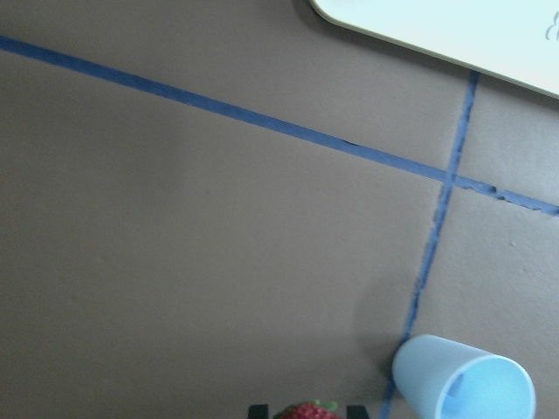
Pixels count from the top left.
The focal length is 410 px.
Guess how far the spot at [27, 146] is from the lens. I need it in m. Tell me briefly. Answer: Roughly 0.288 m.
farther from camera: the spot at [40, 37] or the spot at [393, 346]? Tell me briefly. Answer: The spot at [393, 346].
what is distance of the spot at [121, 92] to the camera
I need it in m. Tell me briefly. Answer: 0.301 m or so.
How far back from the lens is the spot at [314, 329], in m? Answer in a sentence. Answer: Its depth is about 0.335 m.
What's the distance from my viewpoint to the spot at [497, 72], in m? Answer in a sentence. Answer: Its depth is about 0.354 m.
